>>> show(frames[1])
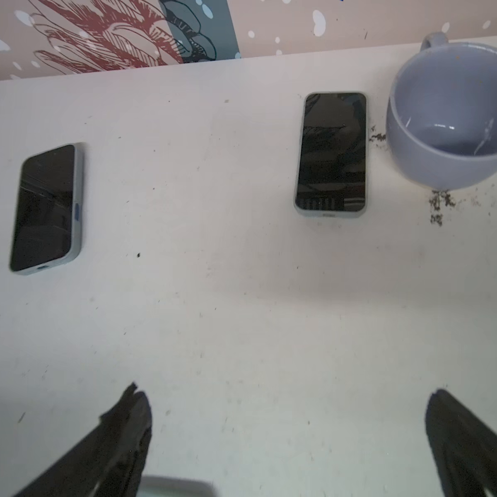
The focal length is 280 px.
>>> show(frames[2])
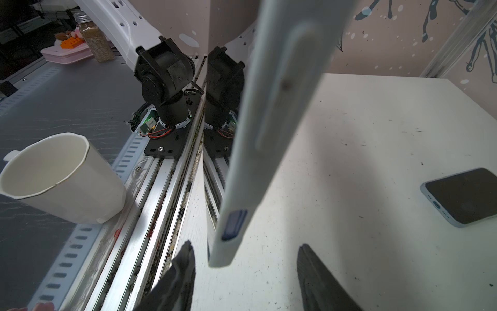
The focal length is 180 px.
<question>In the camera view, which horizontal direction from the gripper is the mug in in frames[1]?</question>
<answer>Right.</answer>
